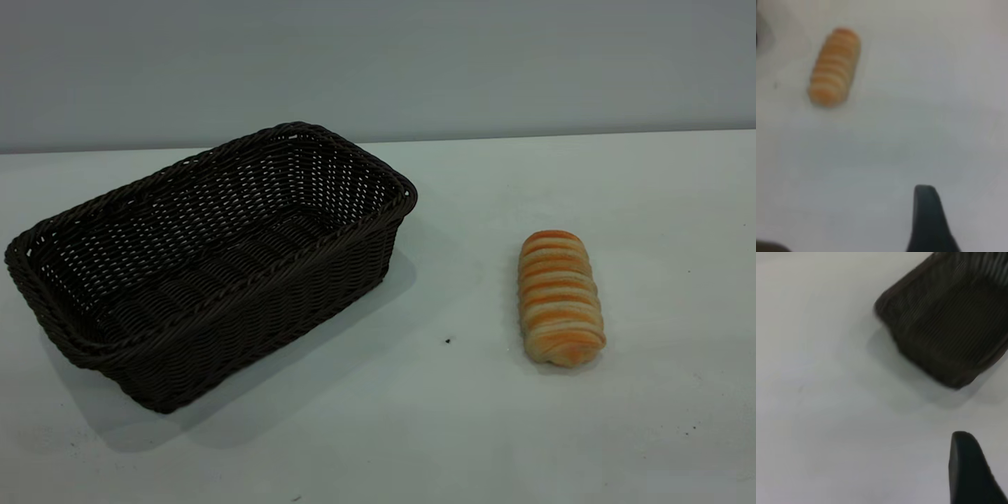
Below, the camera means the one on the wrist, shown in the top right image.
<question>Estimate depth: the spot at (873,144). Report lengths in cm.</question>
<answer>48.3</answer>
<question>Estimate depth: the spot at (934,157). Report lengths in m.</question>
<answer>0.473</answer>
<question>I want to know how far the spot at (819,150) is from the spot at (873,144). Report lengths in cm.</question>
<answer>8.2</answer>
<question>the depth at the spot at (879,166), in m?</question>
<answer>0.465</answer>
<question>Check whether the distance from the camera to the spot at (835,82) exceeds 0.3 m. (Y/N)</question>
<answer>Y</answer>
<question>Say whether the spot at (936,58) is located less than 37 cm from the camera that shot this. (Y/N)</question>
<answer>N</answer>
